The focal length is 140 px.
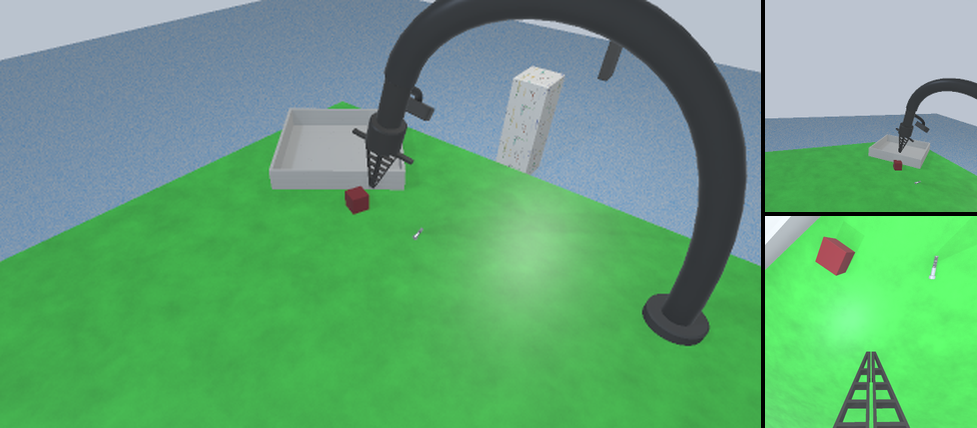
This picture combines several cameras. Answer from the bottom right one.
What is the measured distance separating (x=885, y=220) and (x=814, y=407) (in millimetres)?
582

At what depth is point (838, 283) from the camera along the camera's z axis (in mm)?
255

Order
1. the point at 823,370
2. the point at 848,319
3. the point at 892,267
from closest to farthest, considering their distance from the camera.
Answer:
the point at 892,267 → the point at 848,319 → the point at 823,370

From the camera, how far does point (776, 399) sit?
0.533m

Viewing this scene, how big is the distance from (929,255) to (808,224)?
0.636ft

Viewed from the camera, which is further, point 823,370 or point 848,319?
point 823,370

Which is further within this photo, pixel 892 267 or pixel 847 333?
pixel 847 333

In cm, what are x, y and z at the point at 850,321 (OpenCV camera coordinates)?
(-4.4, -0.1, 28.9)

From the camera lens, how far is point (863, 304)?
26.3 cm

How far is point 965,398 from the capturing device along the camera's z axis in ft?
1.017

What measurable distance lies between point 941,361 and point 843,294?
0.240m

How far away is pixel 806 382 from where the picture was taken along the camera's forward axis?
1.424ft

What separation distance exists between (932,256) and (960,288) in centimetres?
6.8

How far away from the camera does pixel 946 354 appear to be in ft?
0.890

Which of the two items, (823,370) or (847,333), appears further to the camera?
(823,370)

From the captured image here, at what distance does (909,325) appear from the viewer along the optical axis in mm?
260

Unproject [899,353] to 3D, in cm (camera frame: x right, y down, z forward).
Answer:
(6.2, 6.7, 29.6)

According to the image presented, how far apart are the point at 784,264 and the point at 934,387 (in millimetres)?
412

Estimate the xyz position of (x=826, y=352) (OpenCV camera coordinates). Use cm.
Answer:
(-11.4, 7.8, 35.0)

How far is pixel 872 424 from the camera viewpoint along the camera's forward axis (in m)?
0.453

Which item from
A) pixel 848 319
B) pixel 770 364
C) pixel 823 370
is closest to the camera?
pixel 848 319

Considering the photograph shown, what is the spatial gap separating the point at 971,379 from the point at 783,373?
514mm

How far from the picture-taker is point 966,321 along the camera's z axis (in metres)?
0.232
